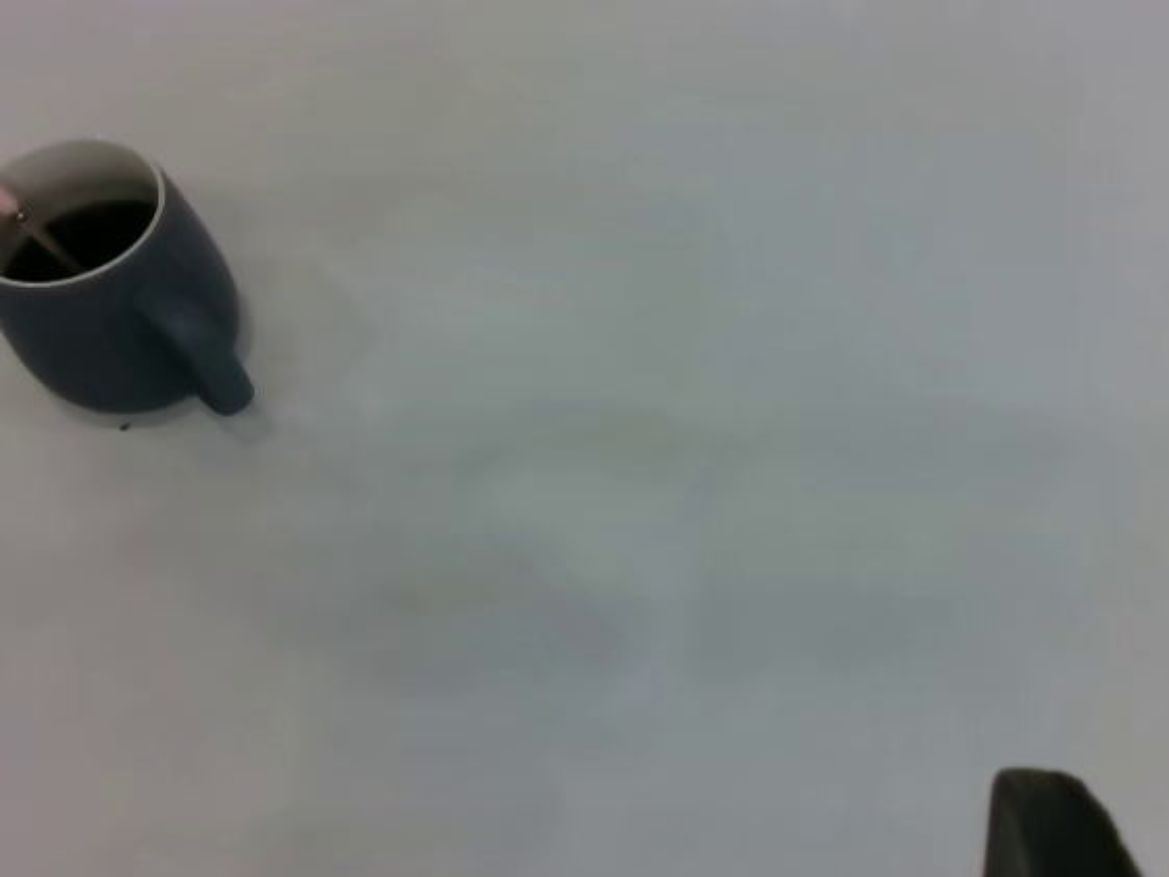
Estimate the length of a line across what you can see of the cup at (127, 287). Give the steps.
True span ≈ 11.0 cm
Edges: (127, 148), (127, 413)
Apparent span = 413 - 148 = 265 px
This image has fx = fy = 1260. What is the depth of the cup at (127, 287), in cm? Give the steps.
Distance = focal length × true span / apparent span = 1260 × 11.0 / 265 = 52.3 cm
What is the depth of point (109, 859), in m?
0.46
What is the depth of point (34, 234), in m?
0.53
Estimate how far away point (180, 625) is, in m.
0.51
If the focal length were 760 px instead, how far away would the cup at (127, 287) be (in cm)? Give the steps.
Distance = focal length × true span / apparent span = 760 × 11.0 / 265 = 31.5 cm
